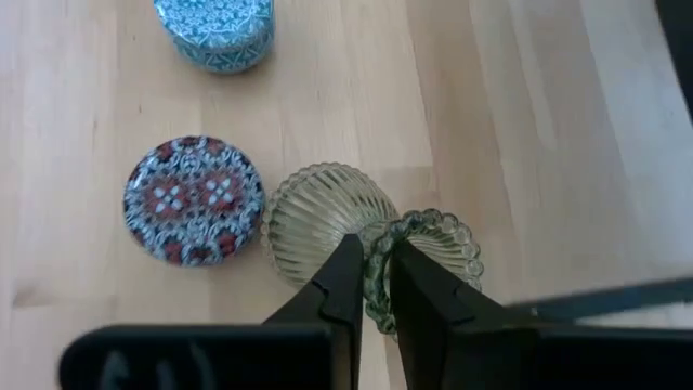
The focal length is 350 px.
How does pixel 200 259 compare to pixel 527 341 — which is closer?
pixel 527 341

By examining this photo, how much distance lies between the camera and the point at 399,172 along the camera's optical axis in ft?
0.734

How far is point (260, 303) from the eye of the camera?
196mm

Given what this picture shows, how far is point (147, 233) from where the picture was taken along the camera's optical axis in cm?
15.7

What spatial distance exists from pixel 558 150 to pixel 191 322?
258 mm

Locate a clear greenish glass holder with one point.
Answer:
(329, 221)

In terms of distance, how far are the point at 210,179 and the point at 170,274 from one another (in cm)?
6.6

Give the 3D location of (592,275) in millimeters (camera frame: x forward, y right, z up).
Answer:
(229, 161, -53)

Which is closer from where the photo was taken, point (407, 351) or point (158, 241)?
point (407, 351)

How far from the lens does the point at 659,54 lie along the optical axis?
277 millimetres

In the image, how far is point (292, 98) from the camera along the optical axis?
8.79 inches

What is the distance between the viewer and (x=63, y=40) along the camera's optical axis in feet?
0.684

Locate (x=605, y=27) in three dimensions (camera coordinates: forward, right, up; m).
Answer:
(0.275, 0.203, 0.131)

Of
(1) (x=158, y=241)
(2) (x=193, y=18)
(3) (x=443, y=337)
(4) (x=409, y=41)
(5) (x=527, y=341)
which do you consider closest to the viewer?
(5) (x=527, y=341)

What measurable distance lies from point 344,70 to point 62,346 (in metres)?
0.220

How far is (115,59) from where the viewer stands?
0.693 ft

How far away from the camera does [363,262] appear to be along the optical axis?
8.9 centimetres

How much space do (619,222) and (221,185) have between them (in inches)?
10.17
